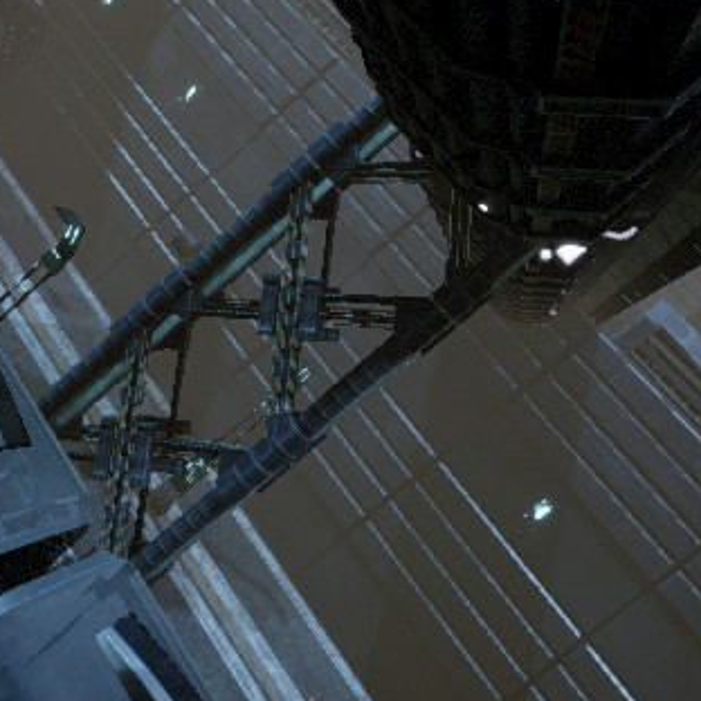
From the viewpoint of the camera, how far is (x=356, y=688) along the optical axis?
73.1 ft

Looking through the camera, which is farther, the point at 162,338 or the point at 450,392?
the point at 450,392

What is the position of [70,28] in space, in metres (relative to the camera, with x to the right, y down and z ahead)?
(-10.79, -12.45, 25.57)

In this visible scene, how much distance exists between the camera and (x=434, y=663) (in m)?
22.4

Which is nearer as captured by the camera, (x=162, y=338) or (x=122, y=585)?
(x=122, y=585)

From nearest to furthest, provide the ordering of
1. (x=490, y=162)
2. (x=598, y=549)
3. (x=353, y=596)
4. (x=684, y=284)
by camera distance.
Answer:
(x=490, y=162), (x=598, y=549), (x=353, y=596), (x=684, y=284)

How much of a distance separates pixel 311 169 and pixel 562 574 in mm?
16348

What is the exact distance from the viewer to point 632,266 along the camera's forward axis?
43.4 ft

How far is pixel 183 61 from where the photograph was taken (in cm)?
2475

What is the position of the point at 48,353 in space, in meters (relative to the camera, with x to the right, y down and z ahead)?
(-8.40, 0.00, 19.71)

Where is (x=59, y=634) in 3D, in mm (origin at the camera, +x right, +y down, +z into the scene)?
(-3798, 3593, 9799)

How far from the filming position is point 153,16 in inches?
987

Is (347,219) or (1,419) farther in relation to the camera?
(347,219)

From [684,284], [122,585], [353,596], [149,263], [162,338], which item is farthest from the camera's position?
[684,284]

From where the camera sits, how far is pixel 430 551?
2236 cm

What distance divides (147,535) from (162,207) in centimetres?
1151

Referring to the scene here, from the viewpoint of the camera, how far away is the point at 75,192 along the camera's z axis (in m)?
25.5

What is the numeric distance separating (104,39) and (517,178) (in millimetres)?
24909

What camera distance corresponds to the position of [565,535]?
2174 cm

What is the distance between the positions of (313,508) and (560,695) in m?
8.26

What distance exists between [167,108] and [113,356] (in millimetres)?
17565

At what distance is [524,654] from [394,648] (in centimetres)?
366

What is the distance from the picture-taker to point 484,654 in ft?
71.9
